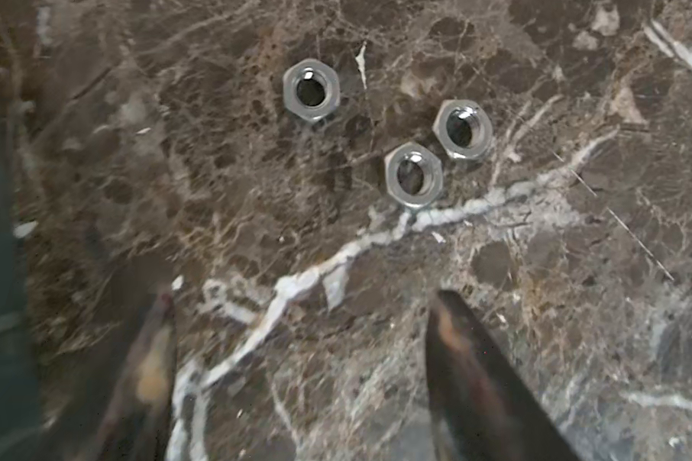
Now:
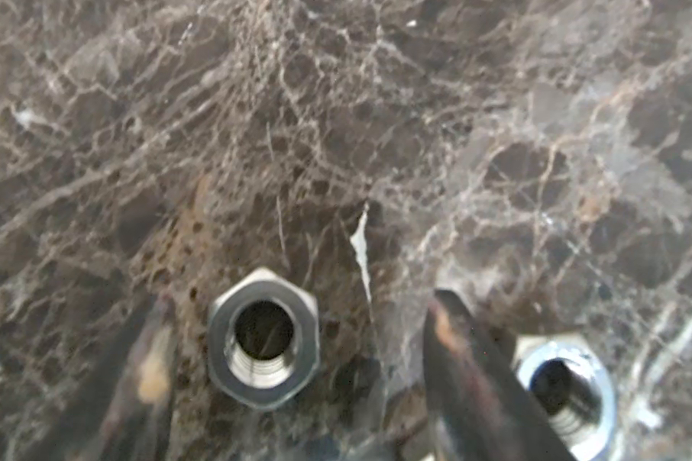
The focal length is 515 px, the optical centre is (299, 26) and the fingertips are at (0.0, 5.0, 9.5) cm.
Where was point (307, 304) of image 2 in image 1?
[333, 79]
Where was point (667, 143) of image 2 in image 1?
[530, 23]
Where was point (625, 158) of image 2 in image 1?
[506, 28]
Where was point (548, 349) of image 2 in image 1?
[459, 105]
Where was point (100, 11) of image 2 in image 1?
out of view
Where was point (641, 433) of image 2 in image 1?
[510, 164]
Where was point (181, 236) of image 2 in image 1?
[265, 50]
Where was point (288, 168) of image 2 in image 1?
[323, 21]
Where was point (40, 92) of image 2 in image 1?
out of view
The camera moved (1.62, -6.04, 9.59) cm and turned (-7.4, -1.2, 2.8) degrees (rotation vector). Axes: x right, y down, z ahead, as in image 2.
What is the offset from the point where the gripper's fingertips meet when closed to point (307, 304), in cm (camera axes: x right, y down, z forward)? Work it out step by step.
Same point in image 1: (333, 79)
Lens distortion: small
With the camera's turn undone = (333, 79) rotated by (7.4, 1.2, -2.8) degrees = (345, 10)
Parallax in y = 10 - 304 = -294 px
Pixels from centre = 10 - 26 = -16 px
Depth = (focal length × move down - pixels from centre × move ahead) / parallax = (515 × (-6.04) - (-16) × 9.59) / (-294) = (-3110.6 - (-153.44)) / (-294) = -2957.16 / (-294) = 10.1 cm
Right of the camera ≈ 0.2 cm
Down from the camera ≈ 5.1 cm
Offset = (right, down, depth) - fingertips = (0.2, 5.1, 10.1) - (0.0, 5.0, 9.5) = (0.2, 0.1, 0.6) cm
If I closed now, would that point be between the fingertips? yes
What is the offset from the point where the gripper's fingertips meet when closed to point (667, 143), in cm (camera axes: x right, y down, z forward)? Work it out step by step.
Same point in image 1: (530, 23)
Lens distortion: small
With the camera's turn undone = (530, 23) rotated by (7.4, 1.2, -2.8) degrees = (544, -56)
Parallax in y = -56 - 143 = -199 px
Pixels from centre = -56 - 26 = -82 px
Depth = (focal length × move down - pixels from centre × move ahead) / parallax = (515 × (-6.04) - (-82) × 9.59) / (-199) = (-3110.6 - (-786.38)) / (-199) = -2324.22 / (-199) = 11.7 cm
Right of the camera ≈ 8.4 cm
Down from the camera ≈ 2.5 cm
Offset = (right, down, depth) - fingertips = (8.4, 2.5, 11.7) - (0.0, 5.0, 9.5) = (8.4, -2.5, 2.2) cm
If I closed now, would that point be between the fingertips? no
